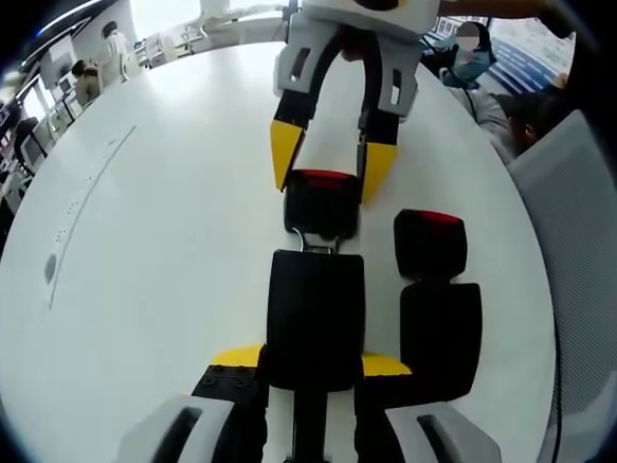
* **estimated depth of the surface at column 484, row 228:** 6.6 inches
* **depth margin the surface at column 316, row 86 over the surface at column 380, row 359:** 1.7 inches
* **depth reading for the surface at column 402, row 155:** 8.0 inches
* **the surface at column 254, row 161 depth estimate:** 7.5 inches
* **camera depth of the surface at column 262, row 306:** 5.2 inches
* **depth to the surface at column 135, row 238:** 5.9 inches
* **distance the surface at column 380, row 359 to the surface at column 316, row 86:** 6.6 inches
